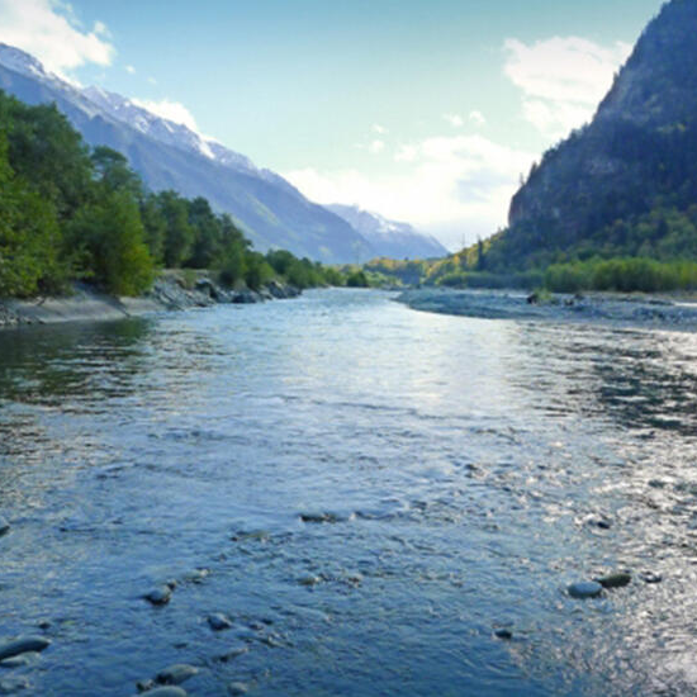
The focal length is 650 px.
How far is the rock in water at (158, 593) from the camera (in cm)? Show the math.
Edges: (142, 597), (173, 587)
Physical span: about 30.9 cm
Span in the image = sqrt((173 - 142)^2 + (597 - 587)^2) = 33 px
Distance from the camera = focal length * physical span / span in the image = 650 * 30.9 / 33 = 608.6 cm
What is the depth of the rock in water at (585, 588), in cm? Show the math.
Edges: (566, 592), (604, 588)
Physical span: about 36.5 cm
Span in the image = sqrt((604 - 566)^2 + (592 - 588)^2) = 38 px
Distance from the camera = focal length * physical span / span in the image = 650 * 36.5 / 38 = 624.3 cm
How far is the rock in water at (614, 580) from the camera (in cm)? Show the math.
Edges: (596, 581), (631, 575)
Physical span: about 35.8 cm
Span in the image = sqrt((631 - 596)^2 + (581 - 575)^2) = 36 px
Distance from the camera = focal length * physical span / span in the image = 650 * 35.8 / 36 = 646.4 cm
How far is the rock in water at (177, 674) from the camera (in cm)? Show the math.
Edges: (156, 676), (198, 673)
Physical span: about 30.7 cm
Span in the image = sqrt((198 - 156)^2 + (676 - 673)^2) = 42 px
Distance from the camera = focal length * physical span / span in the image = 650 * 30.7 / 42 = 475.1 cm
